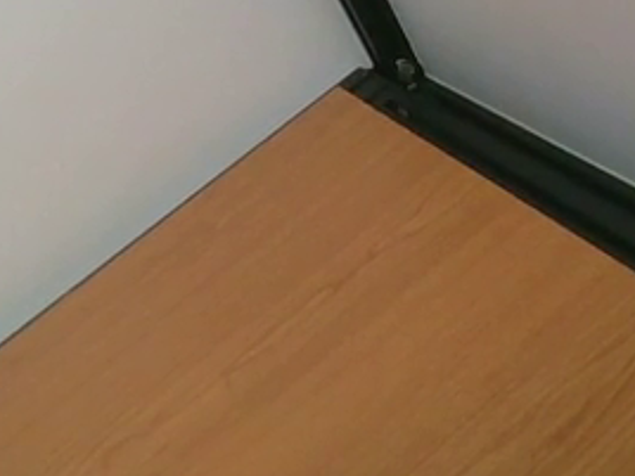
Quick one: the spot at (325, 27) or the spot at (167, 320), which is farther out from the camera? the spot at (325, 27)
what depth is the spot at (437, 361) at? 0.510 m
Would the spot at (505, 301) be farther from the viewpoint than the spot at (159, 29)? no
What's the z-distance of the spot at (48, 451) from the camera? 0.610 m
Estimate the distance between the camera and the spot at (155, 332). 0.643 m
